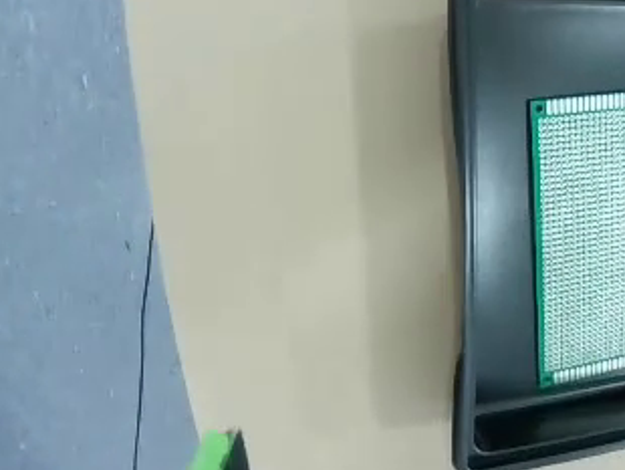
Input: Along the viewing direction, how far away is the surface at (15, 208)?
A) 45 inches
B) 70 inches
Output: A
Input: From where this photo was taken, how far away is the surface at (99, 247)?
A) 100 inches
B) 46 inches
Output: B
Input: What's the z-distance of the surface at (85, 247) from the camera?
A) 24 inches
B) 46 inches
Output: B
